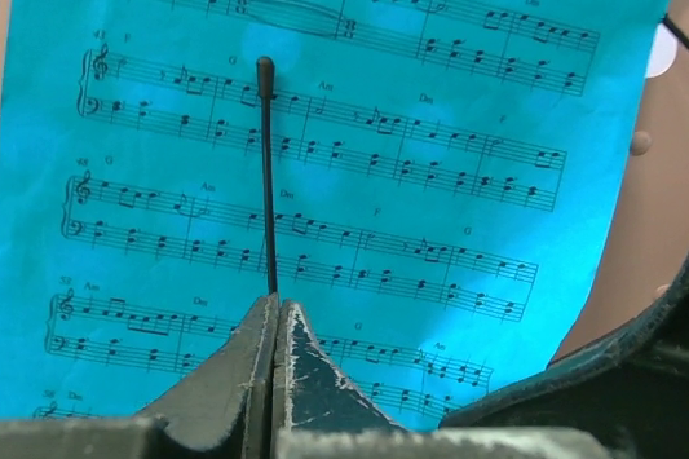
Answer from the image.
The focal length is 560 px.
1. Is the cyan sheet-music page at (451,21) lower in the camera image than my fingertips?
no
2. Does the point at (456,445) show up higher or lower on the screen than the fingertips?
lower
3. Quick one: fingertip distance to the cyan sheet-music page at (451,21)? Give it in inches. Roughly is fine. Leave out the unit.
4
